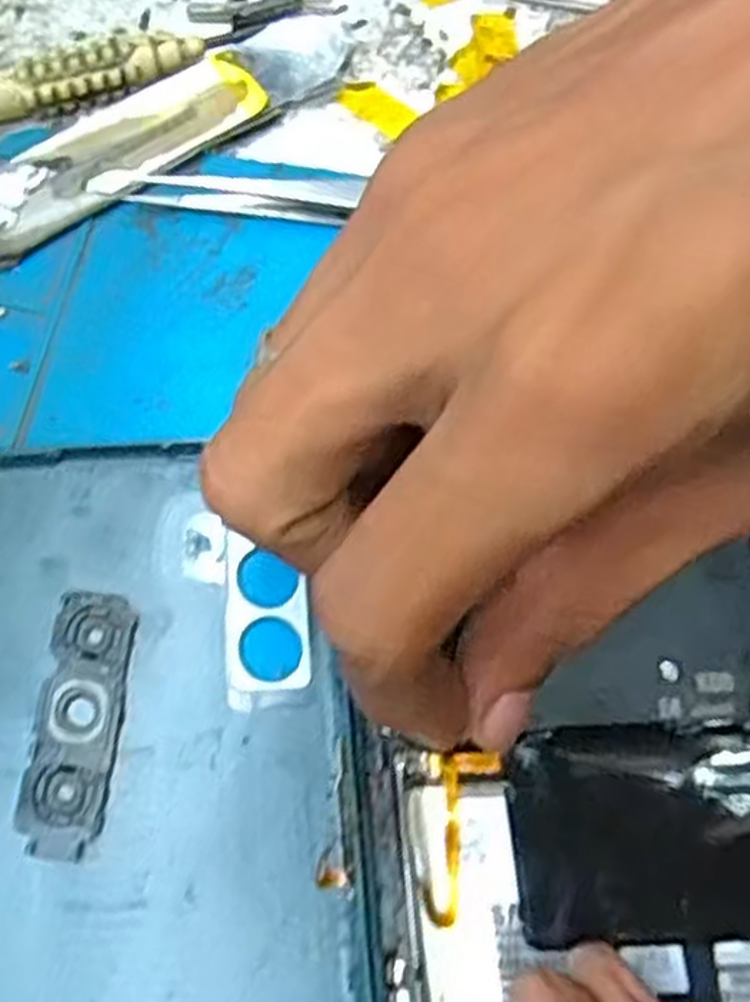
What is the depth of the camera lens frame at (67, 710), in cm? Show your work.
Edge pixels: (105, 594), (50, 859)
Physical size: about 4.7 cm
Size in the image = sqrt((105 - 50)^2 + (859 - 594)^2) = 271 px
Focal length: about 970 px
Distance = focal length * physical size / size in the image = 970 * 4.7 / 271 = 16.8 cm
